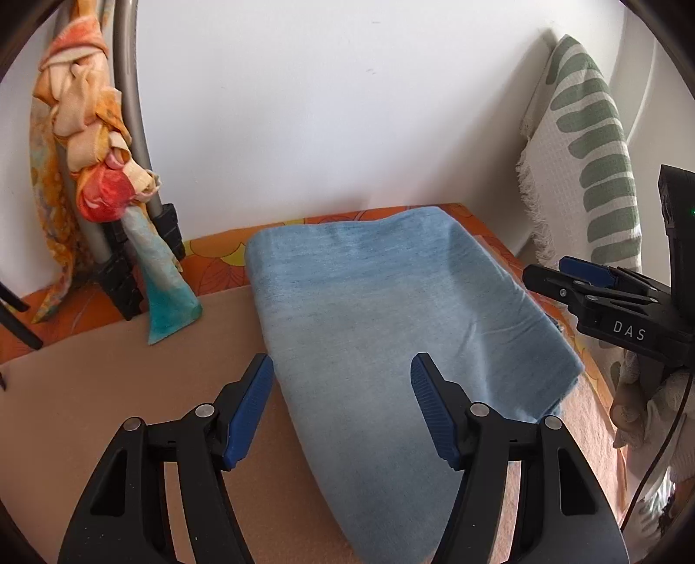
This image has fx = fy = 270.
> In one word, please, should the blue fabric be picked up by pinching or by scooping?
Pinching
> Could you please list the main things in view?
Blue fabric, knotted scarf, striped cloth, black grippers
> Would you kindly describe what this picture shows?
A piece of blue fabric lies on a tan surface in front of black gripper fingers, with a colorful knotted scarf on the left, and a striped cloth and another black device on the right.
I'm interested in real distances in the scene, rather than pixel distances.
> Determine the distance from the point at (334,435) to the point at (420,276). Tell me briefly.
Around 0.151 m, point to point.
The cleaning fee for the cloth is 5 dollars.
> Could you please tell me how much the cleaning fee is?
The cleaning fee is 5 dollars.
